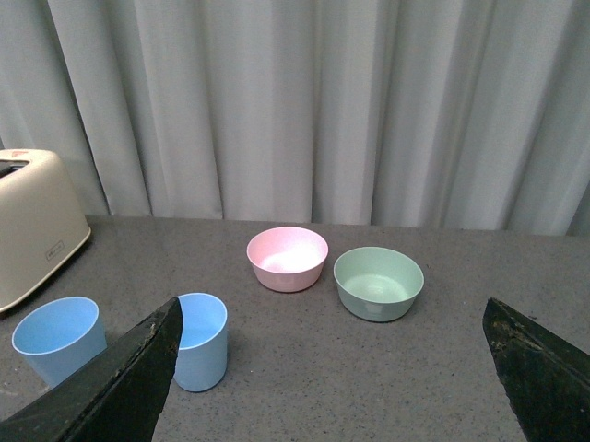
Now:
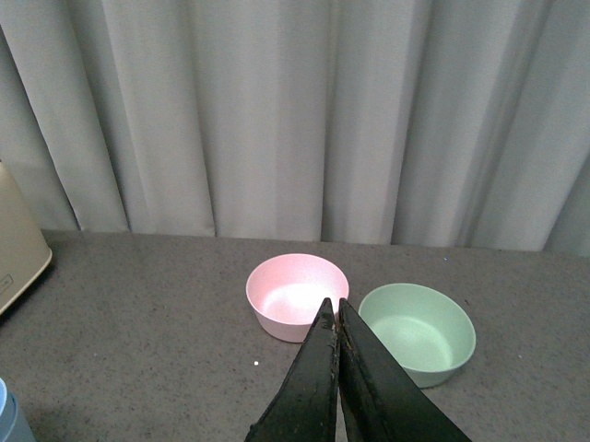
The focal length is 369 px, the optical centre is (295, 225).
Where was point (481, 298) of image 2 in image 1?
[440, 263]
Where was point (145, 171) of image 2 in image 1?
[166, 163]
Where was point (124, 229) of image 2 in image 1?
[147, 214]
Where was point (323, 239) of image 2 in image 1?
[313, 221]
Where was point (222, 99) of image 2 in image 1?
[229, 104]
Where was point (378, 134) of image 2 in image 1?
[354, 131]
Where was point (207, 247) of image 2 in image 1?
[216, 227]
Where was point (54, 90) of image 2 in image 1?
[99, 98]
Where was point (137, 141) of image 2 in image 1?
[161, 138]
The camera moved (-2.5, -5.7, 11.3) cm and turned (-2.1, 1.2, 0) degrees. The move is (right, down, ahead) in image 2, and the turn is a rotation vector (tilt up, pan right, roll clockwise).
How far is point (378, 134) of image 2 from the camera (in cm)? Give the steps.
In image 1: (354, 131)
Lens distortion: small
With the camera's turn undone = (354, 131) rotated by (2.1, -1.2, 0) degrees = (347, 117)
Parallax in x = 347 − 378 = -31 px
Pixels from centre = 347 − 295 = 52 px
Depth = (focal length × move right − pixels from centre × move ahead) ÷ parallax = (369 × (-2.5) − 52 × 11.3) ÷ (-31) = (-922.5 − 587.6) ÷ (-31) = -1510.1 ÷ (-31) = 48.7 cm
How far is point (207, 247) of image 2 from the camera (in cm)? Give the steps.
In image 1: (216, 227)
Lens distortion: small
With the camera's turn undone = (216, 227) rotated by (2.1, -1.2, 0) degrees = (208, 213)
Parallax in y = 213 − 247 = -34 px
Pixels from centre = 213 − 225 = -12 px
Depth = (focal length × move down − pixels from centre × move ahead) ÷ parallax = (369 × (-5.7) − (-12) × 11.3) ÷ (-34) = (-2103.3 − (-135.6)) ÷ (-34) = -1967.7 ÷ (-34) = 57.9 cm
